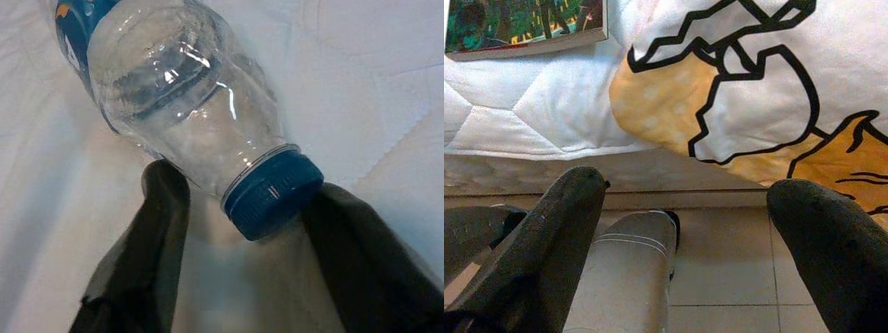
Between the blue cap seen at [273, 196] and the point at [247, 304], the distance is 4 centimetres.
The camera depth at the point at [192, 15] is 10 centimetres.
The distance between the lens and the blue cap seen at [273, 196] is 8 centimetres.
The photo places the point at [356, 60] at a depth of 13 centimetres.
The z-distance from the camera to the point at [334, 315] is 8 centimetres.
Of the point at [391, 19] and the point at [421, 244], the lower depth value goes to the point at [421, 244].
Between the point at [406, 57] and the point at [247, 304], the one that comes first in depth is the point at [247, 304].
